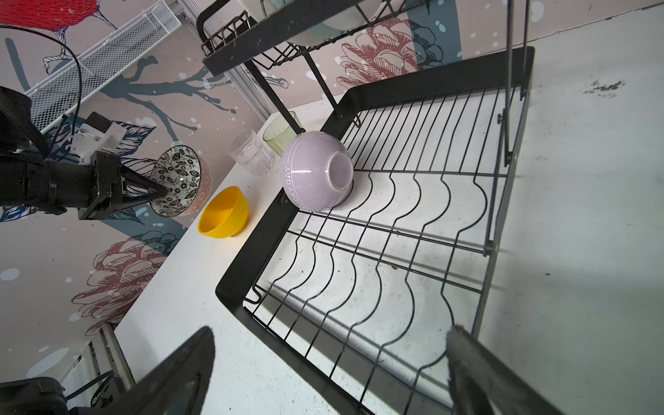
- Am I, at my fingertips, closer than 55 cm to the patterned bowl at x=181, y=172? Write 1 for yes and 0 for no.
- 1
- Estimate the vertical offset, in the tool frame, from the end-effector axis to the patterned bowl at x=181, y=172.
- 4.6 cm down
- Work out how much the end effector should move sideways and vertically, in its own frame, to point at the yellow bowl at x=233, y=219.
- 18.6 cm left, 14.5 cm down
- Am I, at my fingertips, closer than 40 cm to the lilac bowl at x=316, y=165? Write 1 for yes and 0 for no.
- 1
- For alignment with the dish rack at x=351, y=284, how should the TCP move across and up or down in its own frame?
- 2.7 cm right, 12.2 cm down
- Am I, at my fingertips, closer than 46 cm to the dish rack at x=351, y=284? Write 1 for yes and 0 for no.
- 1
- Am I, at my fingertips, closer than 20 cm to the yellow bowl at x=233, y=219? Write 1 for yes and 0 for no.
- 0
